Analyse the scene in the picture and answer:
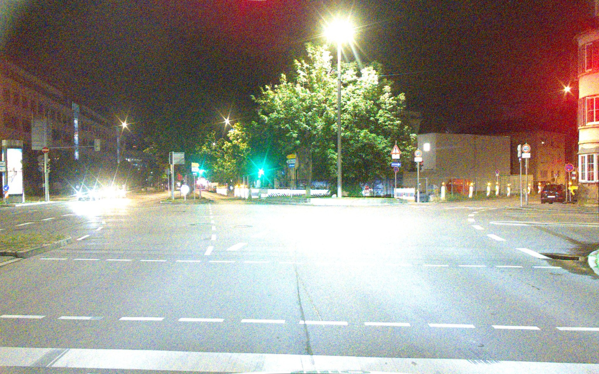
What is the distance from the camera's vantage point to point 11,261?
9928 mm

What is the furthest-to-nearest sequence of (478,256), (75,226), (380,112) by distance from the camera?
(380,112) → (75,226) → (478,256)

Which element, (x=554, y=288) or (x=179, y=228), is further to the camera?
(x=179, y=228)

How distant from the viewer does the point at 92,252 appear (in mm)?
11272

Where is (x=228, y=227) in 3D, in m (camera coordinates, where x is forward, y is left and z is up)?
(17.48, 2.62, -1.46)

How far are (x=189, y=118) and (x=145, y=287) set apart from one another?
52.0m

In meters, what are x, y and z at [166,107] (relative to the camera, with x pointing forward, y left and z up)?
(59.90, 16.38, 8.64)

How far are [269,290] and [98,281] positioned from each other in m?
2.82

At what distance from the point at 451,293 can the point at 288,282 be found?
98.3 inches

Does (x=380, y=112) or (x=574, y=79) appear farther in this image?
(x=380, y=112)

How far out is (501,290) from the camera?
7.39 m

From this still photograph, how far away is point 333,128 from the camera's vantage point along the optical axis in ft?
125

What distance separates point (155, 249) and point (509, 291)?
7.86 meters

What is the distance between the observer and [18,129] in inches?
3034

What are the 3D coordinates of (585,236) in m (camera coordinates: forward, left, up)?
(14.14, -7.90, -1.41)

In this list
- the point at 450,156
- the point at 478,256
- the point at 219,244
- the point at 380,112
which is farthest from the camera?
the point at 450,156

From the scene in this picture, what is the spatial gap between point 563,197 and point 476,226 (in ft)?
87.3

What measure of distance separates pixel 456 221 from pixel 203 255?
11587 millimetres

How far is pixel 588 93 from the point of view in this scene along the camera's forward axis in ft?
95.9

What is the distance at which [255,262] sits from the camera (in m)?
9.91

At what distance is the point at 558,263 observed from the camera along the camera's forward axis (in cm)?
987

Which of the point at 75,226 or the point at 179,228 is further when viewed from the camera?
the point at 75,226

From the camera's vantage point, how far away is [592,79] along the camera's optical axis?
29.1 metres
